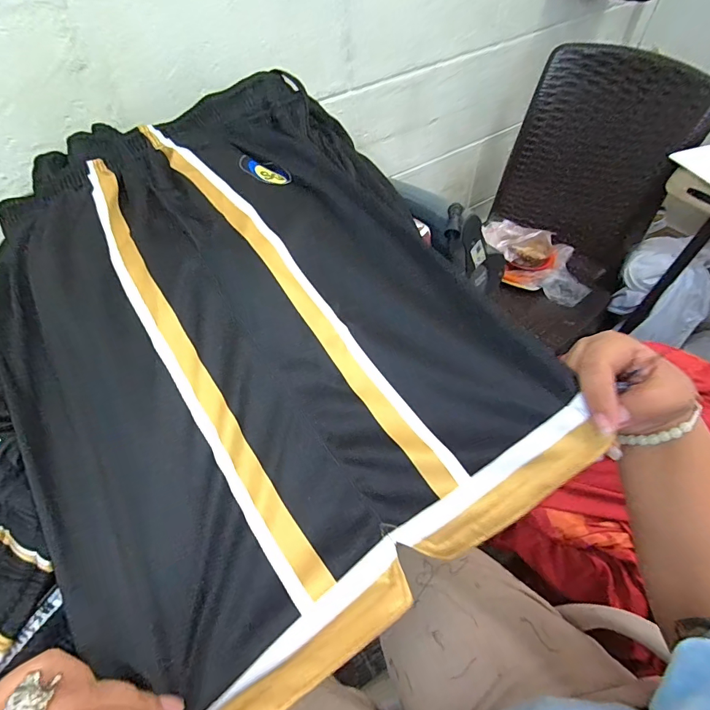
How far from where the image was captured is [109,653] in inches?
8.49

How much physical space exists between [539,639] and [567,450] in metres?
0.290

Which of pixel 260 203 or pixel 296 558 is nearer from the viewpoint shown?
pixel 296 558

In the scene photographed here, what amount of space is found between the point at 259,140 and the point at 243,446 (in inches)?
12.79

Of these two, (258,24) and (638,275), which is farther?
(638,275)

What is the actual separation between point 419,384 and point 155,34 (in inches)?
23.14

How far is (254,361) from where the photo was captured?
292 millimetres

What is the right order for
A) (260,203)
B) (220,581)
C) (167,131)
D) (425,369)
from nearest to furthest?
1. (220,581)
2. (425,369)
3. (260,203)
4. (167,131)

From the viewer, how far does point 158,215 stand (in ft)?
1.150

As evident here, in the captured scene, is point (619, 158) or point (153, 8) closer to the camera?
point (153, 8)

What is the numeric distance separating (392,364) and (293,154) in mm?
259

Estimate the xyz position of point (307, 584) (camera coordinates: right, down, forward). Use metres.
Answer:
(-0.028, 0.133, 0.232)

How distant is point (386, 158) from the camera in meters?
0.871

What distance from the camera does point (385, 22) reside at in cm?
70.0

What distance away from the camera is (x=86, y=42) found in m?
0.498

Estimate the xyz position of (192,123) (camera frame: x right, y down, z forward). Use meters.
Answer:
(-0.176, -0.251, 0.438)

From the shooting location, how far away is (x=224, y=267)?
31.6 centimetres

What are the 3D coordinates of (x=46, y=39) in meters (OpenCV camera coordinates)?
(-0.366, -0.373, 0.479)

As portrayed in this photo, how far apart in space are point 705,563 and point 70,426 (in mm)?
464

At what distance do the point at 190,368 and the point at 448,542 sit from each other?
0.683 feet

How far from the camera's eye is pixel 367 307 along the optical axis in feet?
1.063

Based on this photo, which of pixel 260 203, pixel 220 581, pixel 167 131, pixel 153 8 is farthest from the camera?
pixel 153 8

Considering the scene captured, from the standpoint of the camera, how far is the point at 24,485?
10.17 inches
